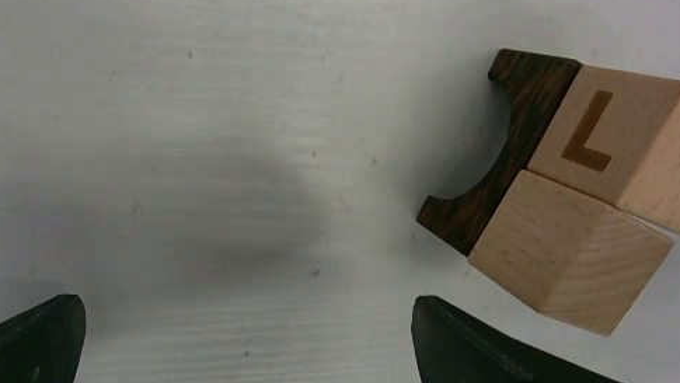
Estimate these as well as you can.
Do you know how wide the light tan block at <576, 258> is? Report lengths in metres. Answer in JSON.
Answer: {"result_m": 0.03}
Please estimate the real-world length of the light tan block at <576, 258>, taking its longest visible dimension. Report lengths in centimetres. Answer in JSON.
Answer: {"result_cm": 4}
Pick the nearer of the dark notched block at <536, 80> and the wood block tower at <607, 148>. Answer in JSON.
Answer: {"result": "wood block tower"}
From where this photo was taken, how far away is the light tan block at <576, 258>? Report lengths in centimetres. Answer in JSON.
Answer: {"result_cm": 13}
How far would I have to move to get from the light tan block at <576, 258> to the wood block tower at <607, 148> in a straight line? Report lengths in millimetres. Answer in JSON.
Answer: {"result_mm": 27}
